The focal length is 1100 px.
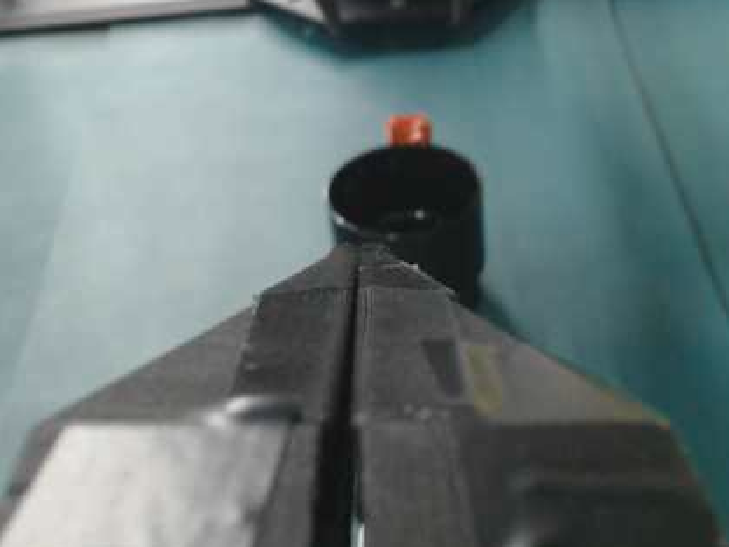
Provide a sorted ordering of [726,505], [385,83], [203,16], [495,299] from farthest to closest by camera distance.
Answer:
[203,16], [385,83], [495,299], [726,505]

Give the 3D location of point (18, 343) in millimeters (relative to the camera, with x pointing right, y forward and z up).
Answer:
(-169, 542, -34)

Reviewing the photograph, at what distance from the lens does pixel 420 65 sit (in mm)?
717

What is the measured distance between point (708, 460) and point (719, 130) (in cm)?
25.4

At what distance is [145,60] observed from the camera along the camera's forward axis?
30.08 inches

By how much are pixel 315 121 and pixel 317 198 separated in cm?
8.4

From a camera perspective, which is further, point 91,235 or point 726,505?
point 91,235

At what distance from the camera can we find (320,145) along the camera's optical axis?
2.145 ft

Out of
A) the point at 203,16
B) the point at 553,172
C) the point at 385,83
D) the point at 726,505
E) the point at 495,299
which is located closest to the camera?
the point at 726,505

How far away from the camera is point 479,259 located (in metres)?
0.519

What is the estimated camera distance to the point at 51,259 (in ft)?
1.946

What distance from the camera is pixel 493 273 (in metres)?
0.543

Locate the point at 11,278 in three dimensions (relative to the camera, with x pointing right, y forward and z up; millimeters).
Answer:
(-186, 584, -3)

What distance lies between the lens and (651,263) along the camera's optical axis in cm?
53.7

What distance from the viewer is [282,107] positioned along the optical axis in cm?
69.3

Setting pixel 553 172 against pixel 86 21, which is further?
pixel 86 21

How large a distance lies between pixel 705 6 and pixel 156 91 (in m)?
0.377

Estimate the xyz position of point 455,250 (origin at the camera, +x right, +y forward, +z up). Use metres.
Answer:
(0.041, 0.495, 0.010)

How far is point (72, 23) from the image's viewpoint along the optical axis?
0.815 m

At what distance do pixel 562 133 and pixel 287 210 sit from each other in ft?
0.548

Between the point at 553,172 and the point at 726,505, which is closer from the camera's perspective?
the point at 726,505

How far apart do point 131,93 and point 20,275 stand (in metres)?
0.189

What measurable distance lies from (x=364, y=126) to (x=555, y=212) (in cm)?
14.5
